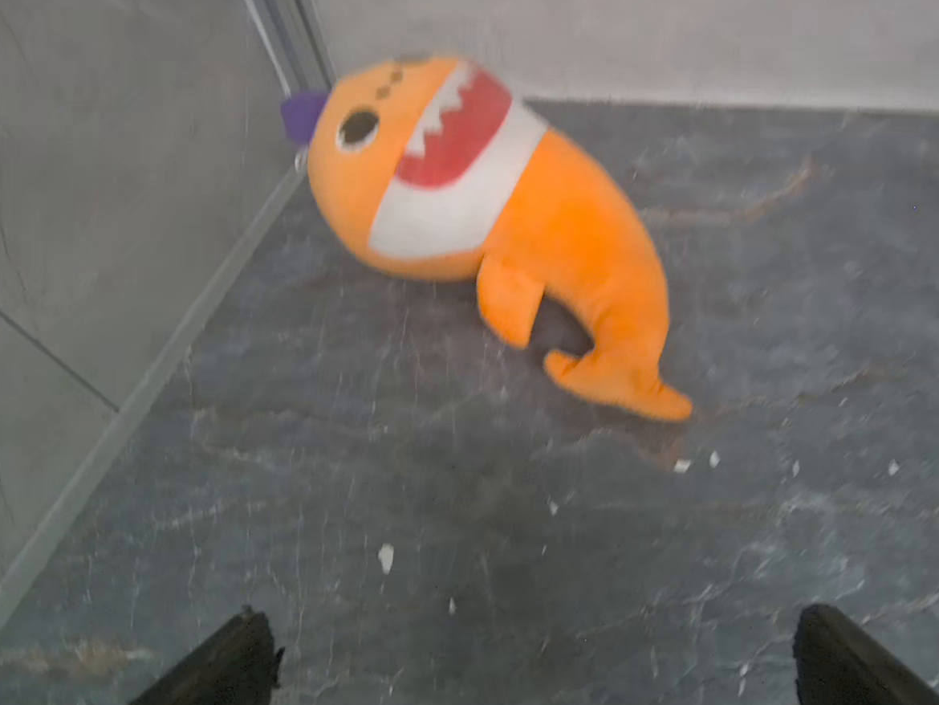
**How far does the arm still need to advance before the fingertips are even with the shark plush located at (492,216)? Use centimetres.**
Close to 18.7cm.

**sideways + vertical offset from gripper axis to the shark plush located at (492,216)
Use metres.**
It's 0.019m left and 0.023m up in the gripper's frame.

